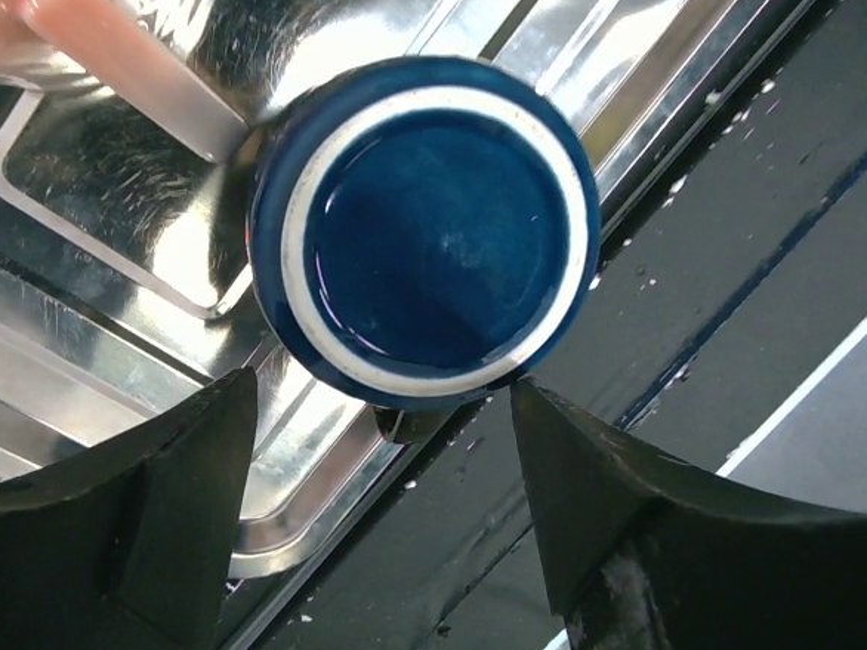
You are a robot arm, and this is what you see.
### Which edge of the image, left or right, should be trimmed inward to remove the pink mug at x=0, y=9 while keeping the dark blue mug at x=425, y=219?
left

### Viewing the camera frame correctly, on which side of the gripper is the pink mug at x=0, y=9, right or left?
left

